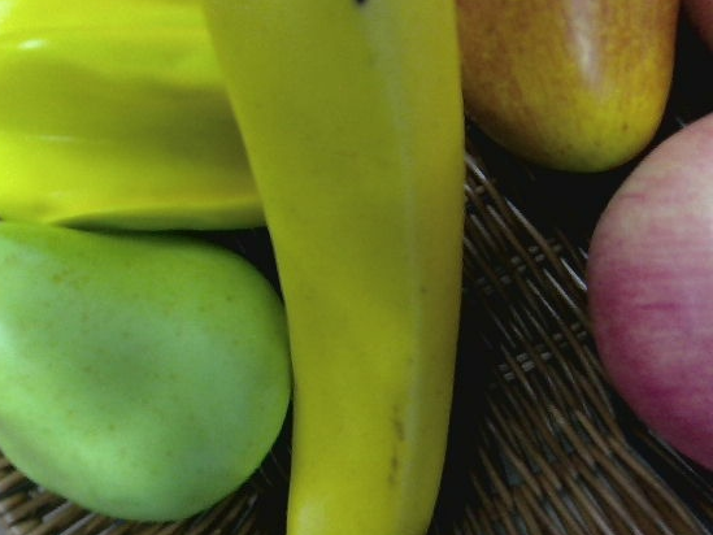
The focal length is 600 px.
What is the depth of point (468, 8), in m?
0.131
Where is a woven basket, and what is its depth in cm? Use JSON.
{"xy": [559, 482], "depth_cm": 16.9}
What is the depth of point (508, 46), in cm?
12.9
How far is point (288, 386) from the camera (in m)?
0.141
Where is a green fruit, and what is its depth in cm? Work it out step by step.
Location: (120, 361)
Opposite edges: (83, 506), (105, 234)
Span in pixels = √((105 − 83)² + (506 − 234)²) = 273 px
True span ≈ 6.0 cm
Depth = focal length × true span / span in pixels = 600 × 6.0 / 273 = 13.2 cm
